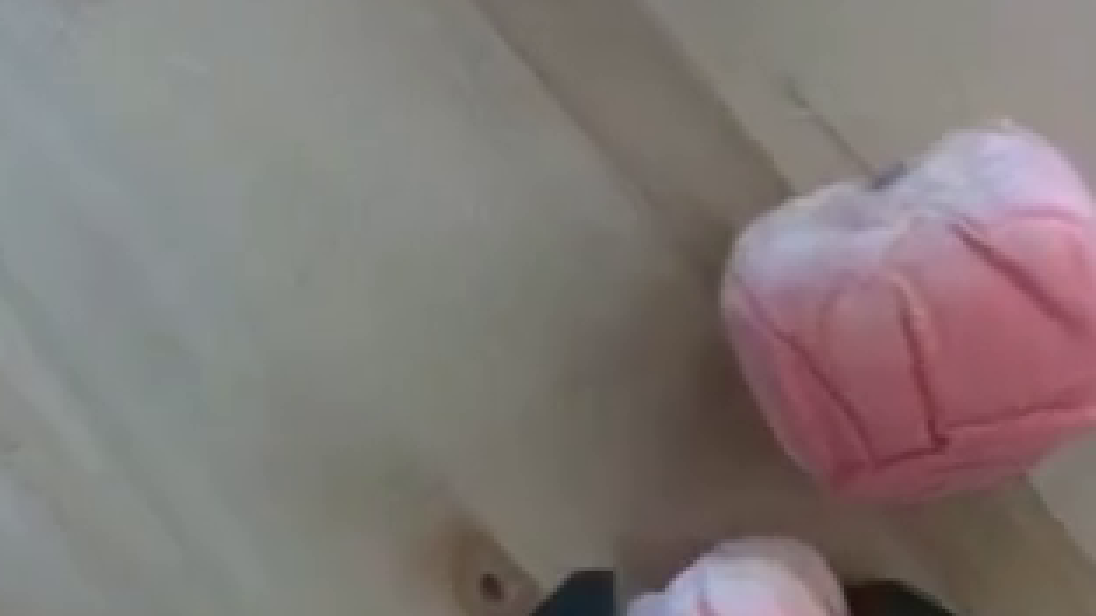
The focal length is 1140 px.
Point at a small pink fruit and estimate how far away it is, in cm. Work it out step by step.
Pixel: (929, 327)
Edges: (875, 178), (1002, 482)
Size in pixels = sqrt((1002 - 875)**2 + (482 - 178)**2) = 329 px
Real size ~ 2.6 cm
Distance from the camera = focal length * real size / size in pixels = 1140 * 2.6 / 329 = 9.0 cm
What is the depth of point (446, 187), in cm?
11.2
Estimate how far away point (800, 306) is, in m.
0.09
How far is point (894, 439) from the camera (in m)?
0.09
